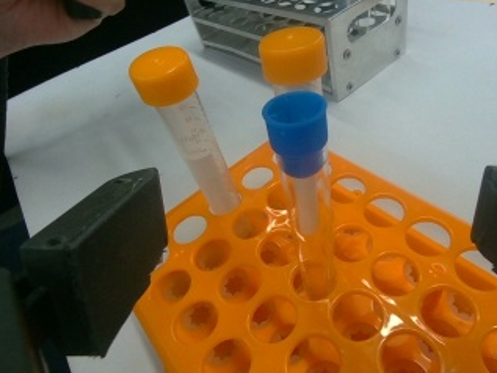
Q1. If a wiper moved rightward across the whole photo, which would it pass later, the orange screw cap at x=162, y=71 or the blue-capped tube?
A1. the blue-capped tube

Q2. Would the orange screw cap at x=162, y=71 be cut away before the middle if you cropped the photo bit by bit from its left side?
A2. yes

